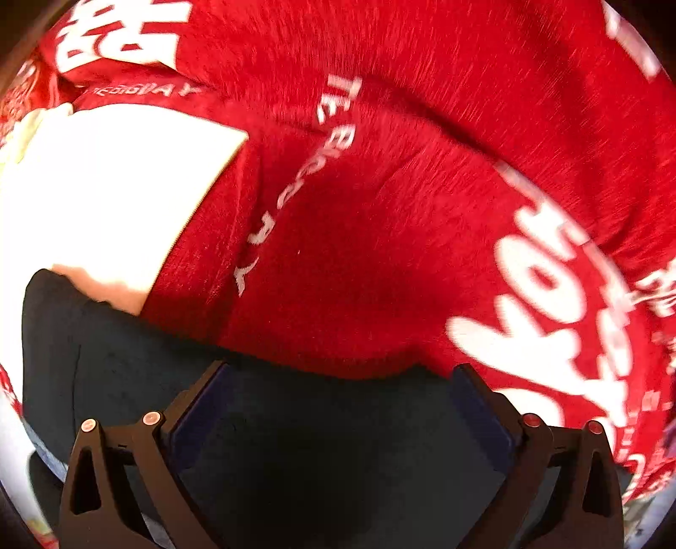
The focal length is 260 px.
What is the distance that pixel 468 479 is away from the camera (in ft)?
0.376

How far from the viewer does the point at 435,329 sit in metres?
0.164

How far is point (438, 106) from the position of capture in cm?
17.5

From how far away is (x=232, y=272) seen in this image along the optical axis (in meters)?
0.174

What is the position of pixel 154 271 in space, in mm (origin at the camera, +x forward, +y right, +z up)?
(153, -133, 12)

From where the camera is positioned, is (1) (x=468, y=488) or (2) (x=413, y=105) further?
(2) (x=413, y=105)

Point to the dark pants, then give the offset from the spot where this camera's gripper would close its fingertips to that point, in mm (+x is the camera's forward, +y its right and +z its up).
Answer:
(296, 422), offset (-12, -22, -34)

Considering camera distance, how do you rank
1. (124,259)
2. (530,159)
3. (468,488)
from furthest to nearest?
(530,159) → (124,259) → (468,488)

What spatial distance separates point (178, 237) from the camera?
16.3cm

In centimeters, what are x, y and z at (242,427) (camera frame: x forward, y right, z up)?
(11.5, -5.1, -7.2)

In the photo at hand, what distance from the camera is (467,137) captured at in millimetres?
191

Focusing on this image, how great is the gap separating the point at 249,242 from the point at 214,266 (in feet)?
0.103

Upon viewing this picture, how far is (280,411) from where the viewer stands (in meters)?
0.120

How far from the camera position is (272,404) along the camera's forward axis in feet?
0.394

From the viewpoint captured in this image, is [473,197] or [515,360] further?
[473,197]

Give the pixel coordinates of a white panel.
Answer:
[106, 190]

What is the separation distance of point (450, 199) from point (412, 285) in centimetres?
8.5

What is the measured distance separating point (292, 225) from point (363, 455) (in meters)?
0.156

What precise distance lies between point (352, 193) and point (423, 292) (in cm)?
9.2
